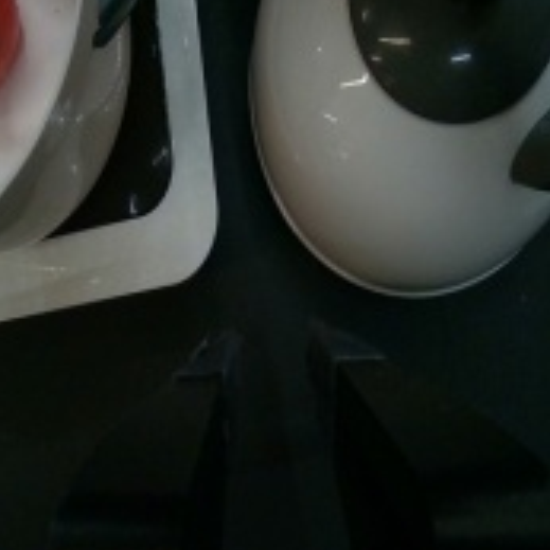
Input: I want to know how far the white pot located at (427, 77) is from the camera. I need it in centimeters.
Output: Looks like 14.6 centimeters.
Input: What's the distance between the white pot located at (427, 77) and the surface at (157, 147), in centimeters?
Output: They're about 9.4 centimeters apart.
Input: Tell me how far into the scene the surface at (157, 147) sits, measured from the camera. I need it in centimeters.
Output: About 18.1 centimeters from the camera.
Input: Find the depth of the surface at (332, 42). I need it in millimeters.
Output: 154 millimeters.
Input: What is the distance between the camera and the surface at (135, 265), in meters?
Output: Looks like 0.177 meters.
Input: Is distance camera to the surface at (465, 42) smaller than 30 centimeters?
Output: yes
